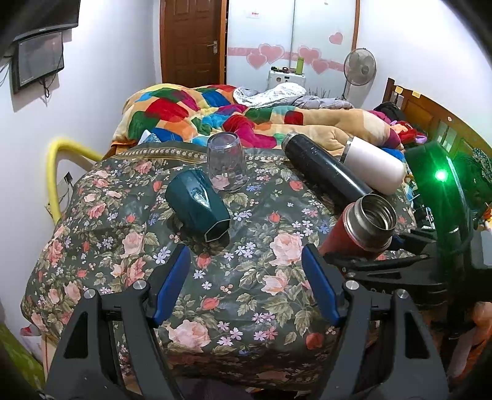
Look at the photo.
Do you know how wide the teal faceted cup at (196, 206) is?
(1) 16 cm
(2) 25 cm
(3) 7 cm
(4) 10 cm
3
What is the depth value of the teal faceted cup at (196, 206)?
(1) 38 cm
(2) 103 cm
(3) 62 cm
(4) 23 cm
4
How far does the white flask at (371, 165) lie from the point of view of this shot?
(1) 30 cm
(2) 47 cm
1
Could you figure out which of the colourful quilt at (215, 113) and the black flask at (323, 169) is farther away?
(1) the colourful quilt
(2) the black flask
1
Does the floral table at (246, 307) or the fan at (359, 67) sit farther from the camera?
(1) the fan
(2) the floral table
1
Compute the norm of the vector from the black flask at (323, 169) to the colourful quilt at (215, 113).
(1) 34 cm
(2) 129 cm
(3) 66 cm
3
